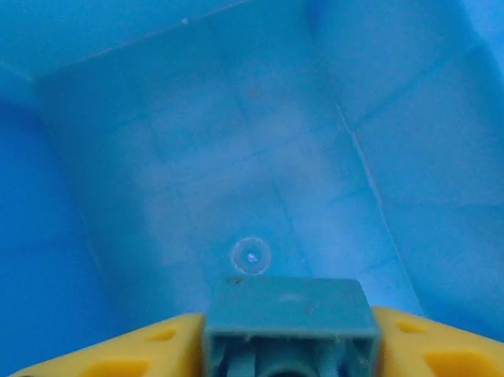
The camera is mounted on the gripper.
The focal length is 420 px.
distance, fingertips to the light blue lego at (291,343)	1.6 cm.
